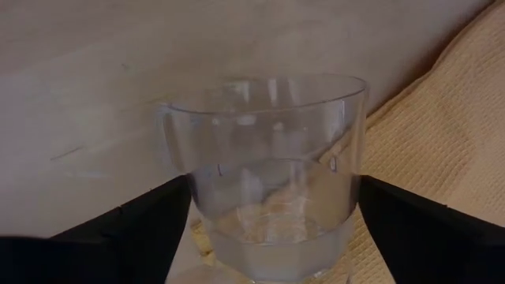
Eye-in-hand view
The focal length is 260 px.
Prompt: How far does the yellow cloth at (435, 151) sit from the gripper fingertips?
Response: 10.5 cm.

